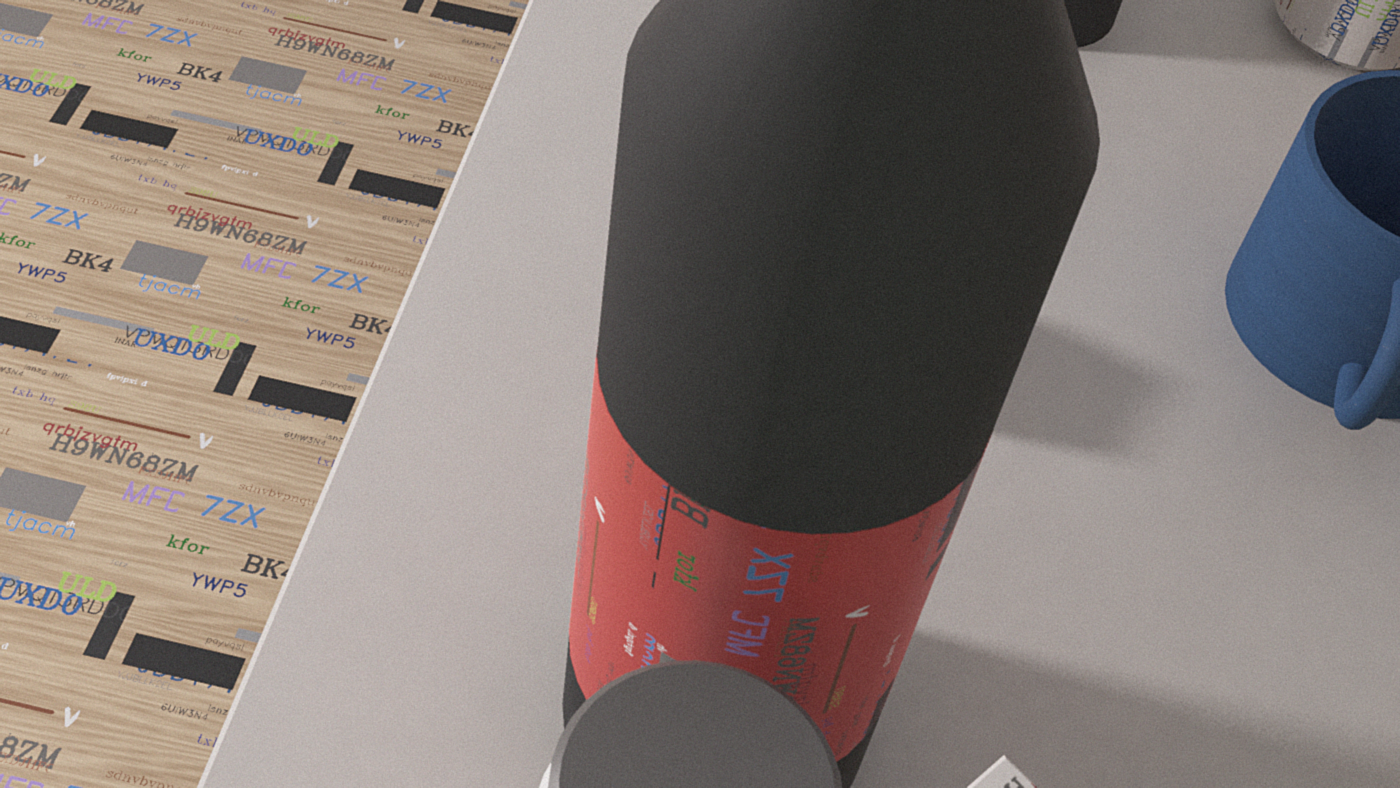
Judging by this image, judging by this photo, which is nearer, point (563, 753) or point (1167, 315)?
point (563, 753)

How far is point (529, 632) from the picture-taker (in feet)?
1.667

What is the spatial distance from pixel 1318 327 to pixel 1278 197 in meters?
0.046

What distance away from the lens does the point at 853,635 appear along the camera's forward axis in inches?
15.34

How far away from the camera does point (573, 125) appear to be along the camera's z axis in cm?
64.4

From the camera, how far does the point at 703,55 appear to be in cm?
29.4

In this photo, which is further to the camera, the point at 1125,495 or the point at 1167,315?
the point at 1167,315

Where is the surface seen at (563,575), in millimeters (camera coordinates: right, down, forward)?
(-41, 54, 522)

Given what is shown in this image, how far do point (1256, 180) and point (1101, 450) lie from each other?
0.517ft

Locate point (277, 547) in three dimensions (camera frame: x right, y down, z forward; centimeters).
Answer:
(-29.9, 10.9, 123.4)

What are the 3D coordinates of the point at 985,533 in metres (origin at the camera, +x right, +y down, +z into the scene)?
(0.090, 0.044, 0.548)

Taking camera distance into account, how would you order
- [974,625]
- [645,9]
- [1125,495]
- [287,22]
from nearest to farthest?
[974,625]
[1125,495]
[645,9]
[287,22]

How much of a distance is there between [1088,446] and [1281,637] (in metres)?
0.086

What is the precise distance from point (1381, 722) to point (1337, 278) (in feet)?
0.466

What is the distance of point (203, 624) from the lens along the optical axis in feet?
3.902

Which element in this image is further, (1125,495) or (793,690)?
(1125,495)

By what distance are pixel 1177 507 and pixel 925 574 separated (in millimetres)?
201

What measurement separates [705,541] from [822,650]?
0.047m

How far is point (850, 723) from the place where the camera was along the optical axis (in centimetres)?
43.2

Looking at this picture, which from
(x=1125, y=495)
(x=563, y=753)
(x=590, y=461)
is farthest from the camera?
(x=1125, y=495)

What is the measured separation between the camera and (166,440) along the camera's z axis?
1.280 metres

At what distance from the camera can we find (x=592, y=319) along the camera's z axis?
0.586 meters

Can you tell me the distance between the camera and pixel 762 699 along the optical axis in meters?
0.349
